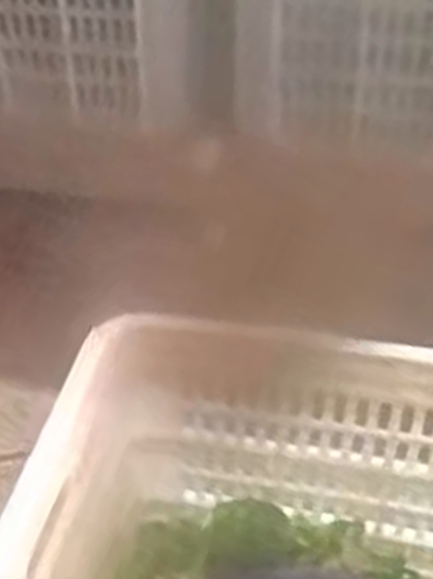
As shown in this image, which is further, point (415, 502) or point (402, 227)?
point (402, 227)

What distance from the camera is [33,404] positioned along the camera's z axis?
1.160 metres

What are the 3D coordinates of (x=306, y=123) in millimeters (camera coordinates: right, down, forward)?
(93, -172, 1233)

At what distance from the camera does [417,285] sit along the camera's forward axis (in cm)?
129.5

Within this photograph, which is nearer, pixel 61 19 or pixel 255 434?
pixel 255 434

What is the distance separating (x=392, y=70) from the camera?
116.2 centimetres

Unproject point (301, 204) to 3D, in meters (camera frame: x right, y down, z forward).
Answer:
(0.093, -0.092, 1.286)

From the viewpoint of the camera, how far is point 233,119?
1.250 metres

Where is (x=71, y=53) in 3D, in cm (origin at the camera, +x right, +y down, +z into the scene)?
(-15.4, -24.7, 122.1)

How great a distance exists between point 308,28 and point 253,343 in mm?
441

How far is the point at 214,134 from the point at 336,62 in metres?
0.160

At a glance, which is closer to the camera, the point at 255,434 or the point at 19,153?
the point at 255,434

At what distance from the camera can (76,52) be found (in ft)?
4.000

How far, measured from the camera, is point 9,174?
1.320m

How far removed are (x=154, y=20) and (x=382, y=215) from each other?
0.321 m

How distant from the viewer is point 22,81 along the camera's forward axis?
1260 millimetres

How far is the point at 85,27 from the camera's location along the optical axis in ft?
3.906

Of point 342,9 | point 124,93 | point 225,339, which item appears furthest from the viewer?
point 124,93

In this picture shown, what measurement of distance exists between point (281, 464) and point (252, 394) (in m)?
0.065

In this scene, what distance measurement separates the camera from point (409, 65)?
3.775 ft

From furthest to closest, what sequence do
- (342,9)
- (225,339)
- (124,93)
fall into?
(124,93) → (342,9) → (225,339)

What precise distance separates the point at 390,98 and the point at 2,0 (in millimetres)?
407

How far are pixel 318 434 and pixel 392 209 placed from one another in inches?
18.08
